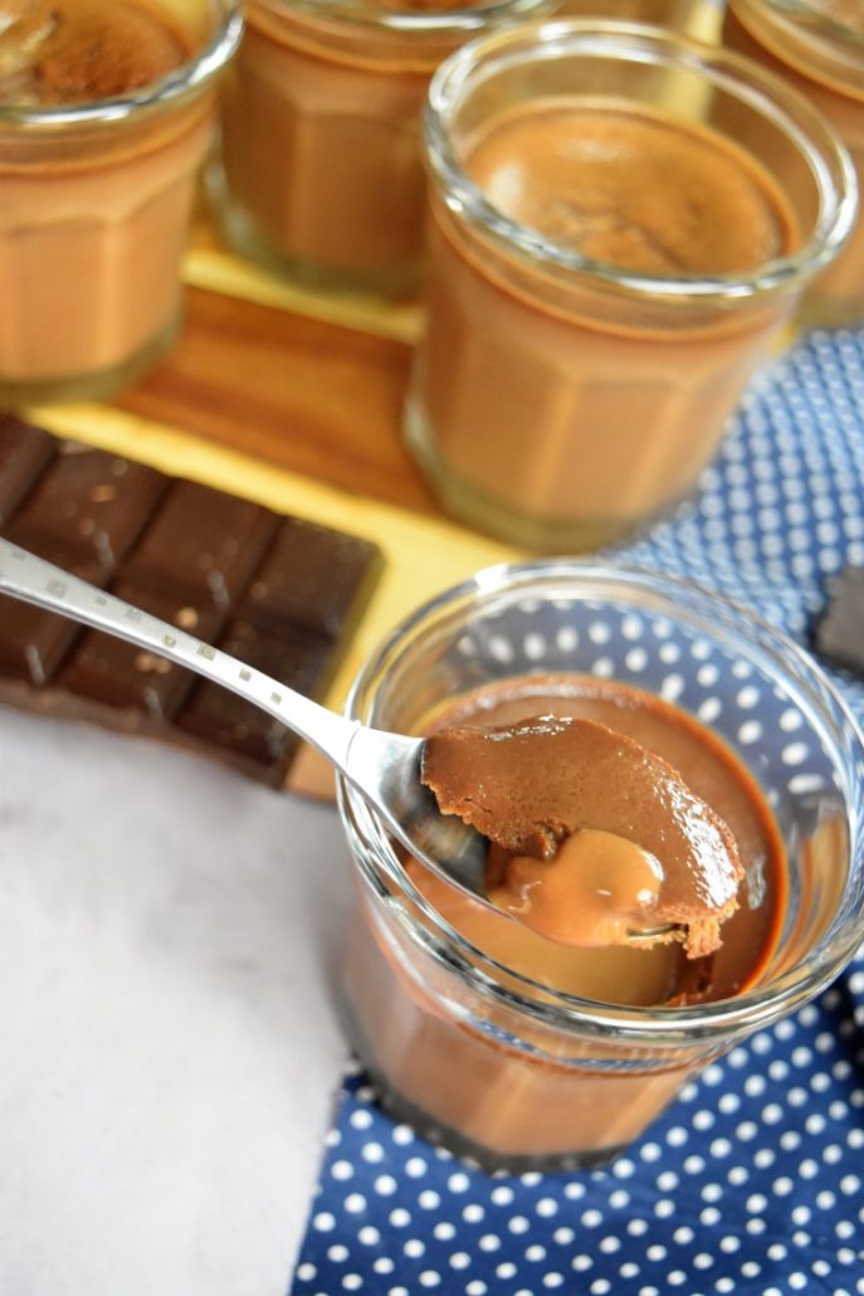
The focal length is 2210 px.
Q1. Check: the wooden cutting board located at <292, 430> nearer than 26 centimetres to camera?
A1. no

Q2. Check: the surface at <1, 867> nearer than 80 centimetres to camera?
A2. yes

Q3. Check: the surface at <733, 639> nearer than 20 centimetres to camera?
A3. no

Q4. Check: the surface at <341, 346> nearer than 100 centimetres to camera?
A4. yes

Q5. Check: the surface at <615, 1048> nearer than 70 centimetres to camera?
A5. yes

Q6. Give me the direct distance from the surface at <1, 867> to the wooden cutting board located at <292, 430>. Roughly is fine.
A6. 11 centimetres

